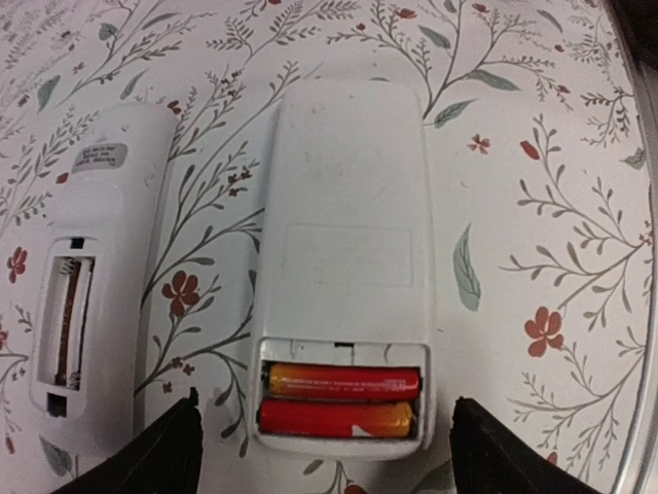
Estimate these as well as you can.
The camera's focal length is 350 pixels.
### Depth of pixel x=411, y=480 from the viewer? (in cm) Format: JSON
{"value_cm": 9.2}

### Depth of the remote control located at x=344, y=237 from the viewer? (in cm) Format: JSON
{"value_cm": 10.4}

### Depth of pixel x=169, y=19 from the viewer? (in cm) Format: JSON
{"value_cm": 17.9}

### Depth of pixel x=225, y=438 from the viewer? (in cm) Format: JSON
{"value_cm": 9.8}

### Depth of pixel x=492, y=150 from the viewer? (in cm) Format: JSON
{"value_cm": 13.5}

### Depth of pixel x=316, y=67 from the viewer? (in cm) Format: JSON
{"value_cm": 15.4}

